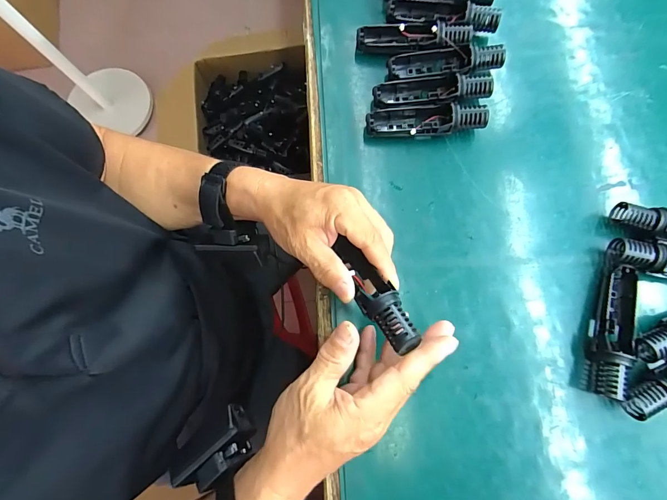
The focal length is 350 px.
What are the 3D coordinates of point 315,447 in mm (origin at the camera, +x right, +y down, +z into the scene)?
(-12, 133, 237)

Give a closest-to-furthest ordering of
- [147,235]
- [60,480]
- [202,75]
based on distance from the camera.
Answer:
[60,480] < [147,235] < [202,75]

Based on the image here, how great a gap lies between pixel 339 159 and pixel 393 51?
5.46 inches

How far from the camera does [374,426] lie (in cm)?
23.6

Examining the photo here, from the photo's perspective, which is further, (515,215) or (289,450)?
(515,215)

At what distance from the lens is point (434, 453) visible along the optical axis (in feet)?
1.03

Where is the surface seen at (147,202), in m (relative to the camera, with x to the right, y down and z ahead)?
(-0.180, -0.046, 0.341)

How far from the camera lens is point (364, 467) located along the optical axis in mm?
309

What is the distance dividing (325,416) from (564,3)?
52.2cm

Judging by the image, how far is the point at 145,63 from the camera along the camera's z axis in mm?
1646

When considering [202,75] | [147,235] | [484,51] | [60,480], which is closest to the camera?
[60,480]

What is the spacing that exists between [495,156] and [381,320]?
23.2cm

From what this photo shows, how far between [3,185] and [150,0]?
5.814ft

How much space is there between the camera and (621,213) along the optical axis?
1.137 feet

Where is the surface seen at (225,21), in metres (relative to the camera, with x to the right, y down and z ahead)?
(-0.480, -1.021, 1.571)

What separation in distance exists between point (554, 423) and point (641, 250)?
0.18m

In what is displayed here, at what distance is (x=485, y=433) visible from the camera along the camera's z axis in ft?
1.04

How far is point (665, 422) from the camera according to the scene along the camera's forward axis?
1.037 ft

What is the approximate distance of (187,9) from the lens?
154.0 centimetres

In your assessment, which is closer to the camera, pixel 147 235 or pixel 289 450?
pixel 289 450

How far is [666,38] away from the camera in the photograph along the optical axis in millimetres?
407

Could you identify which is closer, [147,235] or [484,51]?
[147,235]

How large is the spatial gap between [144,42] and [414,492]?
197.5cm
